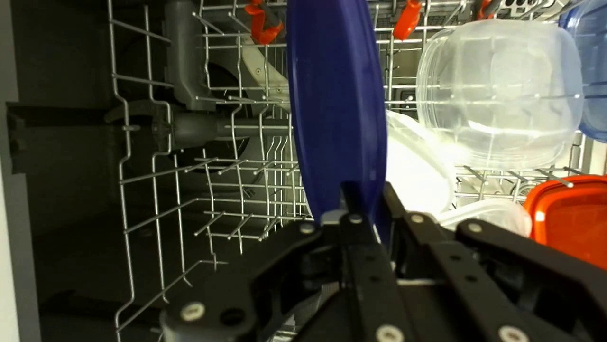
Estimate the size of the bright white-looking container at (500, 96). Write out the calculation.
Real span: about 16.0 cm
Opposite edges: (499, 20), (499, 169)
Apparent span = 169 - 20 = 149 px
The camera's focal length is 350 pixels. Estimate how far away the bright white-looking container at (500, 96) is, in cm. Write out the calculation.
Distance from the camera = focal length * real span / apparent span = 350 * 16.0 / 149 = 37.6 cm
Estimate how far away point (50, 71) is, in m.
0.796
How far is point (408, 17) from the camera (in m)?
0.372
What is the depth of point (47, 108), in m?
0.793
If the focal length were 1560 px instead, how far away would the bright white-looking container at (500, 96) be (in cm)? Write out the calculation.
Distance from the camera = focal length * real span / apparent span = 1560 * 16.0 / 149 = 167.5 cm
